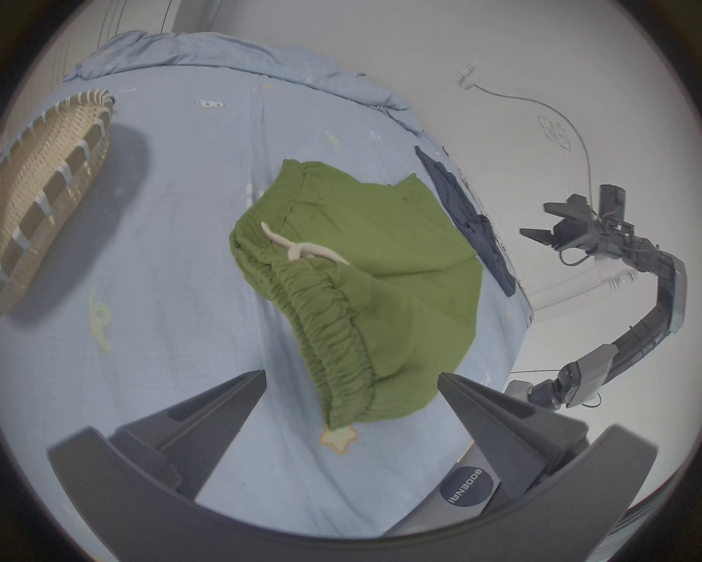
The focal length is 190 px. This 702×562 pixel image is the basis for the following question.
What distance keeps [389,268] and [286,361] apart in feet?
0.498

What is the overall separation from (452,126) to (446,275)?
1145 mm

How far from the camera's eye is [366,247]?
0.212m

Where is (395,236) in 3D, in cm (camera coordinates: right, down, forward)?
(5.9, -6.0, 25.2)

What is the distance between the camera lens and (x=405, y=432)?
16.7 cm

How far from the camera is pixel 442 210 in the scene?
42.3cm

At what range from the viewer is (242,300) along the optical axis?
0.464 ft

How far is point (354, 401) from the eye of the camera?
0.116 metres

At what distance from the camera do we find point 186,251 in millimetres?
127

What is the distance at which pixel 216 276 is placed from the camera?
13.5 centimetres

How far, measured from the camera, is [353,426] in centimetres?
14.5

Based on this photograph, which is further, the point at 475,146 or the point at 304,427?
the point at 475,146

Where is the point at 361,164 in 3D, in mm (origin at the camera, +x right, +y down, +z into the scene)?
(18, -219, 324)

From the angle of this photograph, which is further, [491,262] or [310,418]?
[491,262]

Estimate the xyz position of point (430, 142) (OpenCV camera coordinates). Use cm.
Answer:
(41.4, -72.7, 81.8)

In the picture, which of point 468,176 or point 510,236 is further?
point 468,176

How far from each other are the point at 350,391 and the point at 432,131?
1.438 meters

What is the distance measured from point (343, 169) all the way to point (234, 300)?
26.2 cm

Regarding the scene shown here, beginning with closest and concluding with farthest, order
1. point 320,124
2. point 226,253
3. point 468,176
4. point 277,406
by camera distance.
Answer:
1. point 277,406
2. point 226,253
3. point 320,124
4. point 468,176

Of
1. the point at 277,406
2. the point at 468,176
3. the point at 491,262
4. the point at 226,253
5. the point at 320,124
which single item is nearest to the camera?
the point at 277,406

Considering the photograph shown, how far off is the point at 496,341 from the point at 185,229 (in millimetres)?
574

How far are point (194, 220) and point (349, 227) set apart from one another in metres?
0.160

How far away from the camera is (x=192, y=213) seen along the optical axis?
13.9 centimetres
